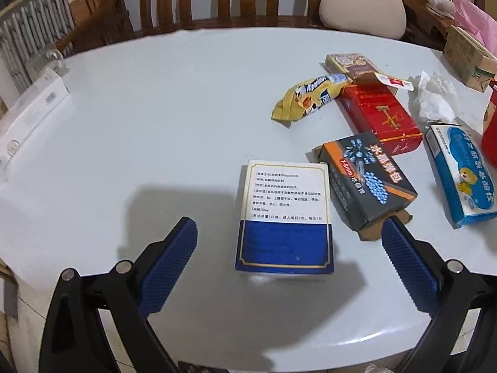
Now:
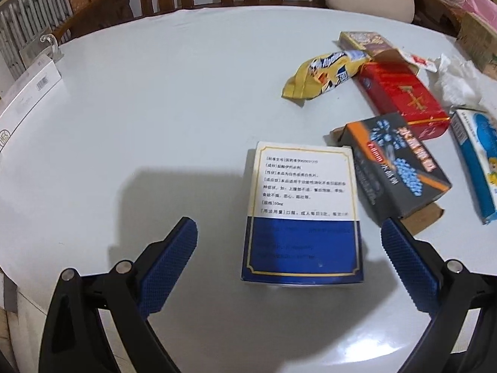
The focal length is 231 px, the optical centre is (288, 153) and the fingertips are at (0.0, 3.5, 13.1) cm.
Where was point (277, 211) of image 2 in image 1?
[264, 216]
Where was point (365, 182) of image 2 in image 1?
[339, 192]
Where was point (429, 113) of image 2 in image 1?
[402, 130]
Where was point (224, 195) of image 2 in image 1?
[221, 203]
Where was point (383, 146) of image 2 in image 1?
[354, 162]
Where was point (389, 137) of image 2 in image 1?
[360, 154]
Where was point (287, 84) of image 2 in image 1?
[276, 107]
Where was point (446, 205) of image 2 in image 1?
[413, 212]
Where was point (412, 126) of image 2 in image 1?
[384, 143]
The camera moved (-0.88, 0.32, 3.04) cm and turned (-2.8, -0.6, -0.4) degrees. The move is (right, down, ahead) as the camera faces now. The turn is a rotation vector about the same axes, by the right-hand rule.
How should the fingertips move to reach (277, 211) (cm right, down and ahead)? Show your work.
Match in image 1: (264, 216)
Lens distortion: small
Without the rotation = (264, 216) rotated by (2.8, 0.6, 0.4) degrees = (266, 204)
Shift in x = 266 - 277 = -11 px
Pixels from centre = 266 - 288 = -22 px
Depth = (focal length * move right - pixels from centre * move ahead) / shift = (231 * (-0.88) - (-22) * 3.04) / (-11) = (-203.28 - (-66.88)) / (-11) = -136.4 / (-11) = 12.4 cm
Right of the camera = (x - centre x) * depth / focal length = (277 - 288) * 12.4 / 231 = -0.6 cm
Down from the camera = (y - centre y) * depth / focal length = (211 - 153) * 12.4 / 231 = 3.1 cm
Offset = (right, down, depth) - fingertips = (-0.6, 3.1, 12.4) - (0.0, 3.5, 13.1) = (-0.6, -0.4, -0.7) cm
Between the fingers? yes
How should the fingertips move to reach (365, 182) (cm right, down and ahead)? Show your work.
Match in image 1: (339, 192)
Lens distortion: too large to triangulate
Estimated depth: about 14.0 cm
Right of the camera: about 4.9 cm
Down from the camera: about 1.8 cm
Offset = (right, down, depth) - fingertips = (4.9, 1.8, 14.0) - (0.0, 3.5, 13.1) = (4.9, -1.7, 0.9) cm
Between the fingers? maybe
